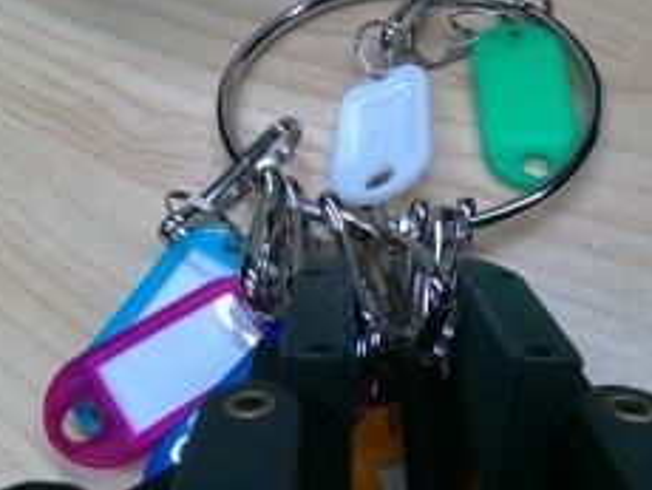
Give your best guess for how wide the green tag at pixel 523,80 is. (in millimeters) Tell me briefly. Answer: The green tag at pixel 523,80: about 22 millimetres.
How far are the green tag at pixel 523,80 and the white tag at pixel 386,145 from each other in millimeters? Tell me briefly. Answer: Looks like 38 millimetres.
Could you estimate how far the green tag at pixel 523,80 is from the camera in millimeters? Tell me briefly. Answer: The green tag at pixel 523,80 sits about 144 millimetres away.
